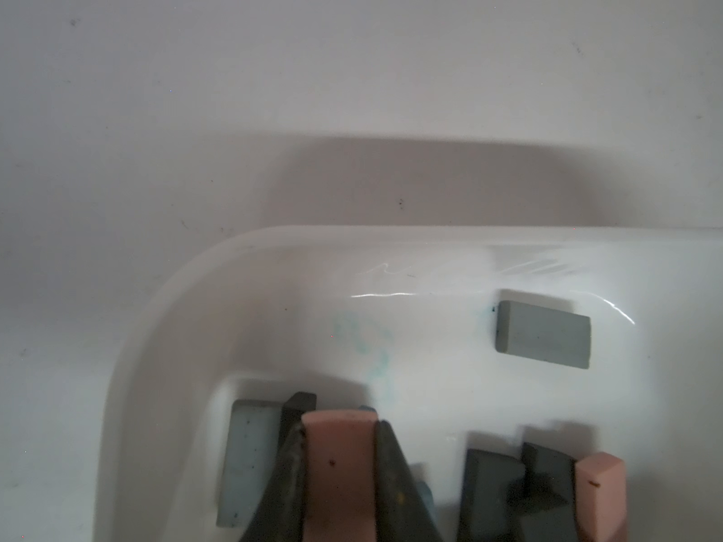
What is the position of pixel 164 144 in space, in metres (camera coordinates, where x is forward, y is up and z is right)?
(0.142, 0.059, -0.099)

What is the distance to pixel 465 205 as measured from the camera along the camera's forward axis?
0.555ft

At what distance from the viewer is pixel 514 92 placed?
0.18 m

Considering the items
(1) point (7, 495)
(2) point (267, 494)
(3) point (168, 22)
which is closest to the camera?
(2) point (267, 494)

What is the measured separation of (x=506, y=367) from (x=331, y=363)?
0.09 metres

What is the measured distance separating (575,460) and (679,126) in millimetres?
198

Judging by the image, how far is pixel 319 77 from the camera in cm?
16.2

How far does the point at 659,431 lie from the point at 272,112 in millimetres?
255

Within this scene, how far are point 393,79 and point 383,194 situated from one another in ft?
0.21

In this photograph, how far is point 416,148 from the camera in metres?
0.17

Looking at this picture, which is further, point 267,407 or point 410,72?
point 410,72

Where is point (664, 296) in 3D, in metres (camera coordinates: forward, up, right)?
(0.184, -0.013, 0.166)

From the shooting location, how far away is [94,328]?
0.13 metres

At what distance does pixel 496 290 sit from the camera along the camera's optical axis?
162mm

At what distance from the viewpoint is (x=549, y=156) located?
18.3 cm

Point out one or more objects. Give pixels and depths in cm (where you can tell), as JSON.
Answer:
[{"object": "pink eraser", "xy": [339, 473], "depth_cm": 8.2}, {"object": "grey eraser", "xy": [542, 340], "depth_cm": 15.8}, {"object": "storage box", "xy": [165, 338]}]

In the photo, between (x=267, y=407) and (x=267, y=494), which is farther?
(x=267, y=407)

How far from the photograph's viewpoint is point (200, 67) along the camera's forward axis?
5.91 inches
